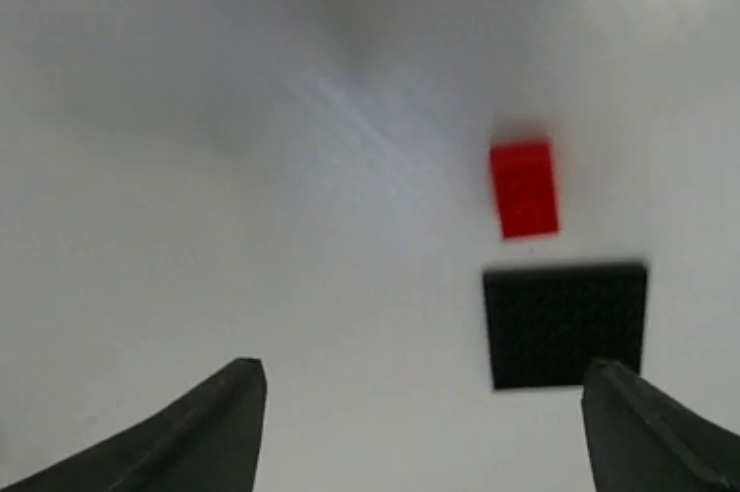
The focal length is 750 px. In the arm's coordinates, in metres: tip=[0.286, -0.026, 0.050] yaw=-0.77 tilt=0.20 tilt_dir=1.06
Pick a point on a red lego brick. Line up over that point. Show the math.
Red lego brick: pixel (525, 184)
Where the gripper would land: (435, 186)
Offset right in the picture: about 0.023 m
Offset up in the picture: about 0.005 m
Picture right, in the arm's axes = (cos(yaw), sin(yaw)) = (cos(-0.77), sin(-0.77)) = (0.718, -0.696)
Picture up, in the arm's axes = (-sin(yaw), cos(yaw)) = (0.696, 0.718)
Move = offset right * picture right + offset up * picture up = 0.023 * (0.718, -0.696) + 0.005 * (0.696, 0.718) = (0.020, -0.012) m
Goal = tip + move = (0.286, -0.026) + (0.020, -0.012) = (0.306, -0.038) m
Length of the move = sqrt(0.020^2 + (-0.012)^2) = 0.023 m
Lined up to begin with (within 0.02 m)? 0.023 >= 0.02, so no
